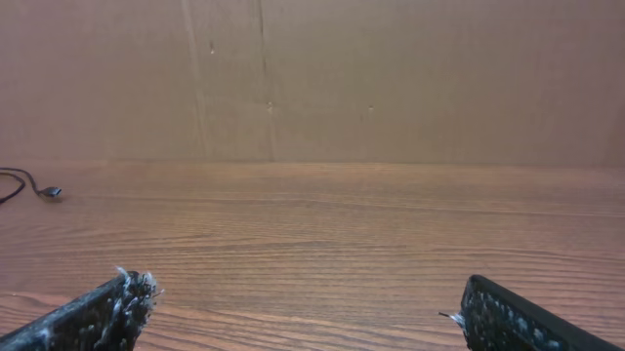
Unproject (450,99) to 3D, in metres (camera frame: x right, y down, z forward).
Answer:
(0.251, -0.132, 0.562)

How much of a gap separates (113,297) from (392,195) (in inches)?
18.47

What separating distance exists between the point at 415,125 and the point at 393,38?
15.9cm

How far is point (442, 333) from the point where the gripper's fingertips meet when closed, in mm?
246

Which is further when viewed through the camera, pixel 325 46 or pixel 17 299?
pixel 325 46

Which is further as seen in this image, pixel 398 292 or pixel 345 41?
pixel 345 41

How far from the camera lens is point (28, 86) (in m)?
0.667

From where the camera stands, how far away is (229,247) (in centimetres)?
40.8

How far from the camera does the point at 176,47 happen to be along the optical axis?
591 mm

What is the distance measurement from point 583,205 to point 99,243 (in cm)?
68.9

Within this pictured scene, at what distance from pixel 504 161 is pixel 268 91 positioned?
1.527ft

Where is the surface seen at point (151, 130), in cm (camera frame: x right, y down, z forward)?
(-33.5, -9.3, 66.9)

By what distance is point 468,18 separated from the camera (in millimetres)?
505

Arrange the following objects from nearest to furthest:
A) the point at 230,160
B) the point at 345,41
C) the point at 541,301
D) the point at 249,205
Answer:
the point at 541,301, the point at 249,205, the point at 345,41, the point at 230,160

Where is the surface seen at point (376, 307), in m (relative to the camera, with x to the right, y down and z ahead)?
(0.066, 0.132, 0.311)

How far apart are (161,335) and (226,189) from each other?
289mm

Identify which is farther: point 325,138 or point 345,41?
point 325,138

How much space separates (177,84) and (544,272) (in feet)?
2.140

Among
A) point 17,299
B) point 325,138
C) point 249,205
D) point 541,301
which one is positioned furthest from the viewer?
point 325,138

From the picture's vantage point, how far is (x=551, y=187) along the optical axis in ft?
1.661

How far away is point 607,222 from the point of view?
417 millimetres

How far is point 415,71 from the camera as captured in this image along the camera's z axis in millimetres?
551

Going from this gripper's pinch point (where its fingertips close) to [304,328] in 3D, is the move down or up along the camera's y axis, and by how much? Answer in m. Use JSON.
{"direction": "down", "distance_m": 0.109}

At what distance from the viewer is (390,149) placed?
2.019 feet

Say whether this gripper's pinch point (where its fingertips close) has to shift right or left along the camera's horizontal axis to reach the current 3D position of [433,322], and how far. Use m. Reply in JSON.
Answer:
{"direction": "right", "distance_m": 0.115}

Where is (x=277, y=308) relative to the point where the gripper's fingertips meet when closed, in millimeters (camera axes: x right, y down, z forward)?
(-32, 100, 220)

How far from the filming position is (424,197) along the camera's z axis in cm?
49.9
